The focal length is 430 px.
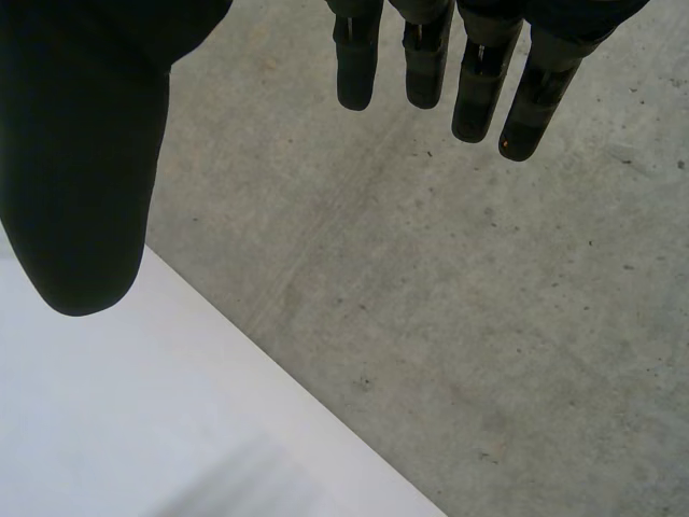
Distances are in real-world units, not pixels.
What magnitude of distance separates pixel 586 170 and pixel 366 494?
0.540 metres

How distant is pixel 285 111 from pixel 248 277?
11.63 inches

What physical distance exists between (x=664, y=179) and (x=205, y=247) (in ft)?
2.365

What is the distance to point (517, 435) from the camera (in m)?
0.615

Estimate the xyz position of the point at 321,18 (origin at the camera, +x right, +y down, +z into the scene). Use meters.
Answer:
(-0.033, -0.405, 0.724)

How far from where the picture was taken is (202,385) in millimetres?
546

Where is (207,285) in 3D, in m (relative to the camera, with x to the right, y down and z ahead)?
(-0.240, 0.056, 0.764)

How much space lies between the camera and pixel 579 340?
598mm

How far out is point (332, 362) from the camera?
27.27 inches

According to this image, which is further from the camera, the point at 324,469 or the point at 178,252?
the point at 178,252

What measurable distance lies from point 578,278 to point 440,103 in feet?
1.082

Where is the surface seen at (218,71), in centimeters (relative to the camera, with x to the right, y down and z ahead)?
(-22.6, -33.8, 77.8)

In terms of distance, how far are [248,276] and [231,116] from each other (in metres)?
0.290

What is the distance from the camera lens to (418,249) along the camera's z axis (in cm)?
66.2

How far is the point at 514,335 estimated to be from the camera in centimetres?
62.0

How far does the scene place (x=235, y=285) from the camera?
2.454ft

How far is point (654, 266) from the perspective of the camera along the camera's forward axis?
22.68 inches

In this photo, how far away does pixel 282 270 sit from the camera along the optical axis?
72.5 cm

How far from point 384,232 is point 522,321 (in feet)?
0.801
